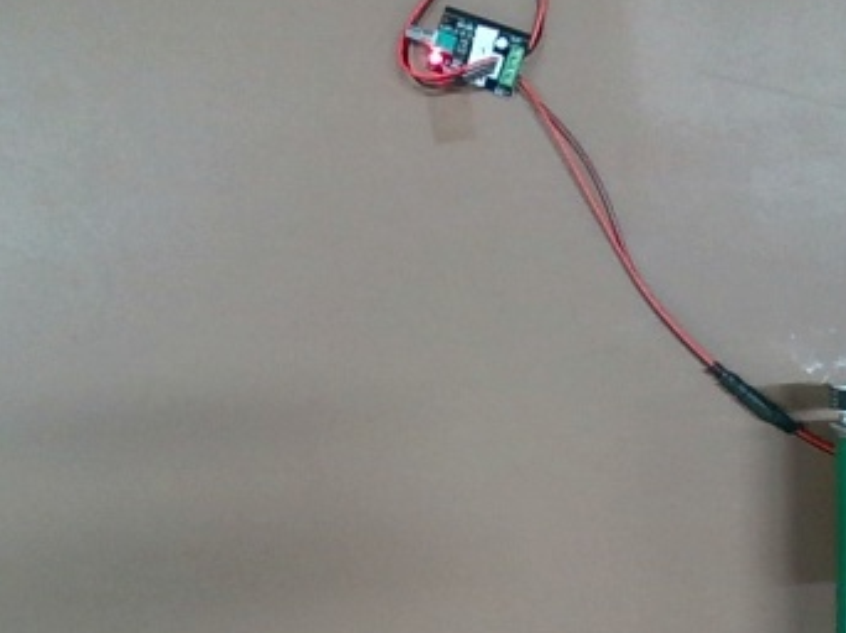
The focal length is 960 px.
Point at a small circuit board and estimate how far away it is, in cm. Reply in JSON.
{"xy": [468, 40], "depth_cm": 51.1}
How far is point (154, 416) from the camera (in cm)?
55.9
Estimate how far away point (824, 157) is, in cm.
52.3
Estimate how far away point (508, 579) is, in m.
0.56
